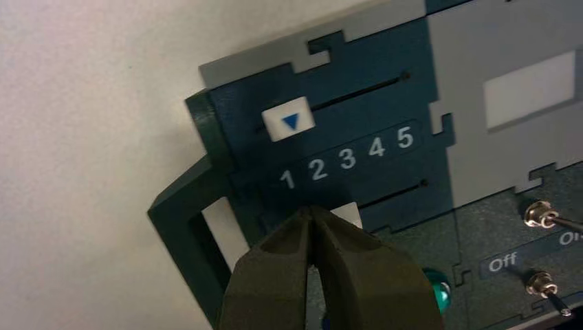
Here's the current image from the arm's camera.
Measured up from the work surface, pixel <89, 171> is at 0 mm.
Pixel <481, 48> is 85 mm above the work surface.
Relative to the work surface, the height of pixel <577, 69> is 84 mm.
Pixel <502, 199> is 85 mm above the work surface.
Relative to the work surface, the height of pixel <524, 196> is 85 mm.
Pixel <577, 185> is 85 mm above the work surface.
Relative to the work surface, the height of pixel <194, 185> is 86 mm.
